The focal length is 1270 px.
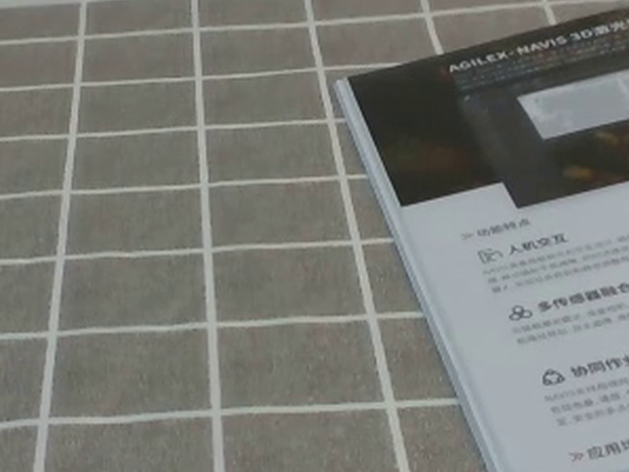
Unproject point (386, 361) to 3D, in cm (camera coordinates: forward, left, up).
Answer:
(39.2, -2.2, -3.8)

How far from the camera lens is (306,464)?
356 mm

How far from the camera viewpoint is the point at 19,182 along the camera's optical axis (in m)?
0.48

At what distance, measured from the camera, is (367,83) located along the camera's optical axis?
0.53 metres

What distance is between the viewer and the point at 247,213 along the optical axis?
1.501 ft

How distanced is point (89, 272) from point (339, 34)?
0.19 m

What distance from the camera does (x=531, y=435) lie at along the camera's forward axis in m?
0.36

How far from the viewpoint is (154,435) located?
1.202ft

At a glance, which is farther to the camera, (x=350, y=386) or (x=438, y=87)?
(x=438, y=87)

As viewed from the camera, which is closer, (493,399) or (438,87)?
(493,399)

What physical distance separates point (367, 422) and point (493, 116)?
163mm

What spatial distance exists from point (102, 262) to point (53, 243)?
0.02m

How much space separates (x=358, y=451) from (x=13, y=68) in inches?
10.73

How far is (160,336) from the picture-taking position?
0.40 m

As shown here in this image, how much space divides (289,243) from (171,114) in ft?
0.33

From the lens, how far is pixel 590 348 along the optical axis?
378mm

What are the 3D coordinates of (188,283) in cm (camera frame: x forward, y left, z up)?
(42.5, 4.2, -1.6)

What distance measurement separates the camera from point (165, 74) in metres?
0.54

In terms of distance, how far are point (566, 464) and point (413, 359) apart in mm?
63

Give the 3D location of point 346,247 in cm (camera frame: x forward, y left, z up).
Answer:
(44.0, -1.1, -0.4)
